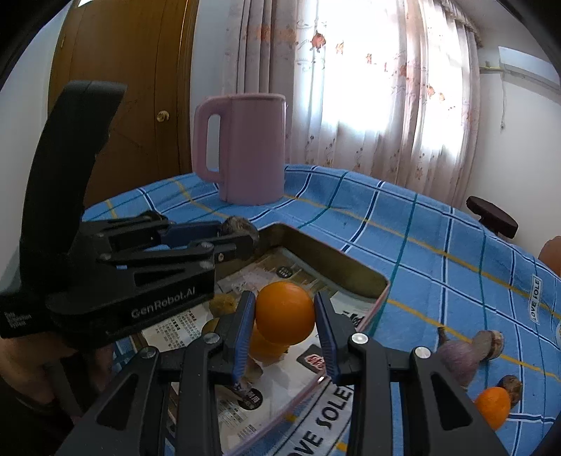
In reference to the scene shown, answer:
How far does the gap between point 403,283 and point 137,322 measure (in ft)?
0.893

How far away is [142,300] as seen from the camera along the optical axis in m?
0.067

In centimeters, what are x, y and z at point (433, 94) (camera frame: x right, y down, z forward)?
(114.6, -112.1, 103.7)

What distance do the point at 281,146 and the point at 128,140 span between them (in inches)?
32.90

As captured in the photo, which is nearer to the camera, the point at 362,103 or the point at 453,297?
the point at 453,297

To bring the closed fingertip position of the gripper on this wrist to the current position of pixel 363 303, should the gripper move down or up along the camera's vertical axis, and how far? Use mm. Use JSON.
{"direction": "down", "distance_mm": 27}

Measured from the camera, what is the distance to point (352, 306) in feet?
0.665

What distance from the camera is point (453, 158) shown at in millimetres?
1411

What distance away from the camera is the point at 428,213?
1.056 ft

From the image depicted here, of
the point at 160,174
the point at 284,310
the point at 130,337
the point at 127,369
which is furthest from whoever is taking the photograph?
the point at 160,174

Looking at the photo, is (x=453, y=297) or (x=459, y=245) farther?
(x=459, y=245)

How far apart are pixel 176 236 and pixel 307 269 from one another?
0.154m

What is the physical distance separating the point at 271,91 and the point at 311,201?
2.460ft

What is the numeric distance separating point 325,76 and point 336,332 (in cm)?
115.4

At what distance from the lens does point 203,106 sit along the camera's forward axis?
0.965 feet

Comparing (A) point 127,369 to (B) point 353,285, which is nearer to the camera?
(A) point 127,369

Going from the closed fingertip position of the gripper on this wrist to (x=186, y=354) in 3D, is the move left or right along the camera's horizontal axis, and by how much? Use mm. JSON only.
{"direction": "left", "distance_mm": 37}

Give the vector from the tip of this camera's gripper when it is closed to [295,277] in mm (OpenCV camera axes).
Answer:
(13, 4, 113)

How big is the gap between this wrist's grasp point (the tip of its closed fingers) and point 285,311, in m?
0.021

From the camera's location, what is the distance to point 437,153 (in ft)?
4.436

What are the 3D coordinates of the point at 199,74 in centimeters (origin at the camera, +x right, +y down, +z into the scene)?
(-38.6, -77.3, 71.5)

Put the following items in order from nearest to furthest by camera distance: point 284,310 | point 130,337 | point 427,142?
point 284,310 < point 130,337 < point 427,142

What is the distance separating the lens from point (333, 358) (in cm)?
7.1

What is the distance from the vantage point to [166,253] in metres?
0.100

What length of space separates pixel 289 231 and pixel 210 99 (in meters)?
0.268

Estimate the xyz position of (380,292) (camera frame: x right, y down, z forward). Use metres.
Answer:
(0.094, 0.049, 0.189)

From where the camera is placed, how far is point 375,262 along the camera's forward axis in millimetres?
274
